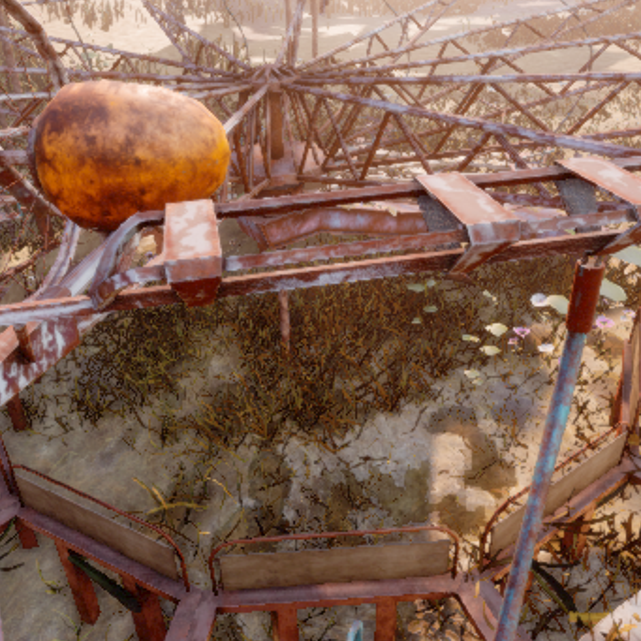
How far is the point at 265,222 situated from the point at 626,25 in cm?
2169

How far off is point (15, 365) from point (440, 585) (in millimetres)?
3682

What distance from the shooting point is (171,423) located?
22.9 ft

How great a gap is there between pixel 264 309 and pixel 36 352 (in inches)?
253

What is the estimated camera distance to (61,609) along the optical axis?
17.7 ft

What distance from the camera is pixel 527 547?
53.1 inches

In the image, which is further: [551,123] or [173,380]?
[551,123]

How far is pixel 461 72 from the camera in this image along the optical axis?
18.7 metres

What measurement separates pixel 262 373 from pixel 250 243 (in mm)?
4034

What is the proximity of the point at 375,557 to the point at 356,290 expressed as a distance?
4806 millimetres

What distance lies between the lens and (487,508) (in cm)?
566

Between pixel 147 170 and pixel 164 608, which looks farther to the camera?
pixel 164 608

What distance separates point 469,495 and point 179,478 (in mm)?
2749

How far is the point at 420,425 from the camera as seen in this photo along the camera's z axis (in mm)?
6463

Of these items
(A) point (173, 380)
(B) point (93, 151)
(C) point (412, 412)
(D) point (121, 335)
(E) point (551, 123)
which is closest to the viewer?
(B) point (93, 151)

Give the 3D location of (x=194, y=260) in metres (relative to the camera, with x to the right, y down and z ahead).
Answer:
(-0.20, -0.10, 0.94)

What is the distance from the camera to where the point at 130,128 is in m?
1.58

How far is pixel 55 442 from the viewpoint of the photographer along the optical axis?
7.03 metres

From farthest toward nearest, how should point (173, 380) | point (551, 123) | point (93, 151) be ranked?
point (551, 123)
point (173, 380)
point (93, 151)

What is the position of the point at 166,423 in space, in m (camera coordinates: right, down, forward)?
(-1.75, 1.13, 6.73)

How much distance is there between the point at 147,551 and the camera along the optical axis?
163 inches

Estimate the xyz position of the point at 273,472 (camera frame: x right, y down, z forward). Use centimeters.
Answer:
(-48, 143, 592)

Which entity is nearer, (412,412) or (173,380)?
(412,412)
